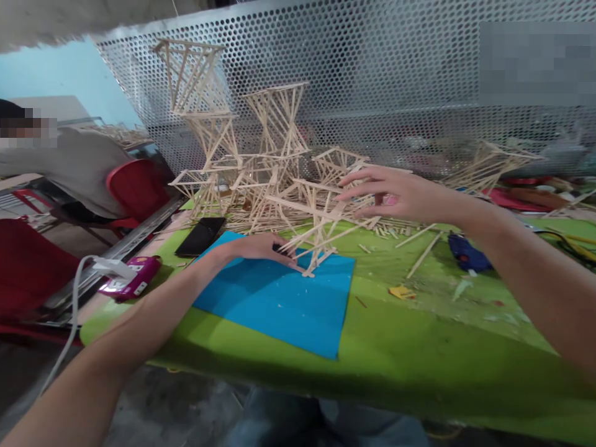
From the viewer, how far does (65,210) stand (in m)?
1.20

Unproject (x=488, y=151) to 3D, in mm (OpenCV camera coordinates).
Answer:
(449, -229, 537)

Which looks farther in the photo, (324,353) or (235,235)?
(235,235)

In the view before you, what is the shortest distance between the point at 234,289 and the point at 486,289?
408 mm

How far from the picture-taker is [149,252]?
0.41 m

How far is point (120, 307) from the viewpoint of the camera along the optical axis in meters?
0.30

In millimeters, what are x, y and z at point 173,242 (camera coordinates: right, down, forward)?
(-304, 61, 440)

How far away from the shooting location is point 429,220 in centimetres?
26.0

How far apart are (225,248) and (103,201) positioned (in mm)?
1194

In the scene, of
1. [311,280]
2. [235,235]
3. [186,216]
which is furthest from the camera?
[186,216]

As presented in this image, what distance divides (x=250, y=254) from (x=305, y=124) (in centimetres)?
52.6

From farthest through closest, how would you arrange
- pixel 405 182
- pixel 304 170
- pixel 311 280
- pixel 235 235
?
pixel 304 170
pixel 235 235
pixel 311 280
pixel 405 182

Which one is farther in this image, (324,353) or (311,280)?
(311,280)

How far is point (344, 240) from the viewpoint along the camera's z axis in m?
0.45

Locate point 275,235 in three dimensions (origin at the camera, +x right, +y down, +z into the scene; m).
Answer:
(-0.045, 0.031, 0.372)

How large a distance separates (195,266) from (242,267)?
0.10 metres

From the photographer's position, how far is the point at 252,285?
1.114 feet

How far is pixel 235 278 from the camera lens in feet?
1.14

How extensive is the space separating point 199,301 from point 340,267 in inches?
10.29

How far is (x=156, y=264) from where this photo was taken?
0.36m

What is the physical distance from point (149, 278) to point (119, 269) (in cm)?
6.3

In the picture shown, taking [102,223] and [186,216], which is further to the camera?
[102,223]

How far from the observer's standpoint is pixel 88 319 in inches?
10.90
